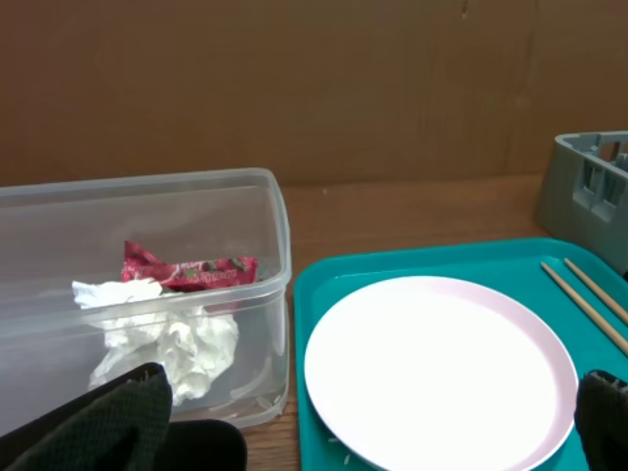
[request] By how much should the gripper move forward to bring its tips level with the plate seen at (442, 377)?
[reply] Approximately 157 mm.
[request] How far away from the viewer does the red sauce packet sit?
[reply] Maybe 342 mm.
[request] Is the red sauce packet located at the right of the gripper, in this picture? Write 1 for yes and 0 for no.
[reply] 0
[request] Left/right offset of the plate with respect to the end effector?
[reply] 48 mm right, approximately.
